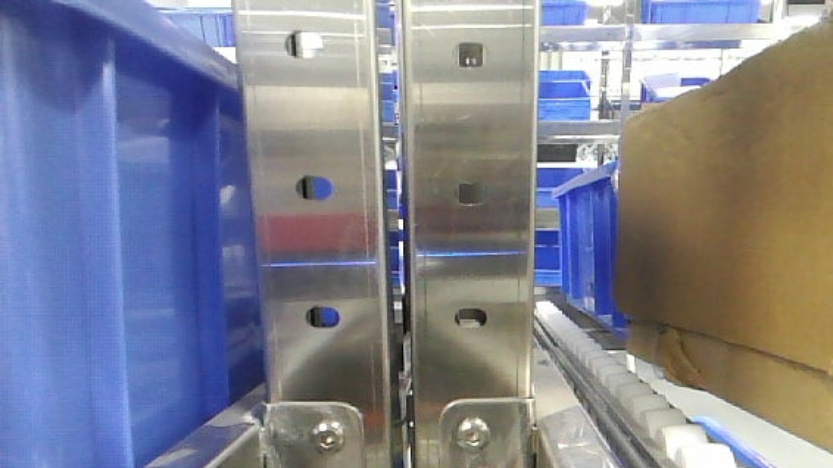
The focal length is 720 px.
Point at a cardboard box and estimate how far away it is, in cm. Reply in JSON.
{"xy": [780, 283], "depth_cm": 36.2}
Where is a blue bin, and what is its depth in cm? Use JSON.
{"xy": [133, 330], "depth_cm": 24.6}
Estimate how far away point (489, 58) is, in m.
0.25
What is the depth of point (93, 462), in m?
0.23
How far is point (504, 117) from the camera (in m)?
0.26
